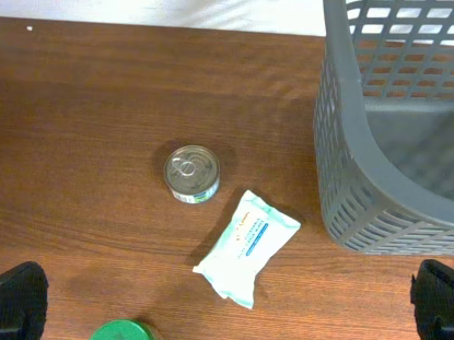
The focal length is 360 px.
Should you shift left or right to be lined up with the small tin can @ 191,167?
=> left
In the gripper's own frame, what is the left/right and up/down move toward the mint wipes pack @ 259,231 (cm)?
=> right by 2.2 centimeters, then down by 21.1 centimeters
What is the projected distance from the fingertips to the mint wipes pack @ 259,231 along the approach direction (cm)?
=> approx. 29.1 centimeters
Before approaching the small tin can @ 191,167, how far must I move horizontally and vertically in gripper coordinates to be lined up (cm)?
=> left by 6.9 centimeters, then down by 15.6 centimeters
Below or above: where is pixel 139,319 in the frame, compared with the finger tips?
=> below
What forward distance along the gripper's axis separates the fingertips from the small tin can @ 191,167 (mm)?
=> approx. 357 millimeters
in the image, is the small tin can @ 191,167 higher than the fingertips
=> yes
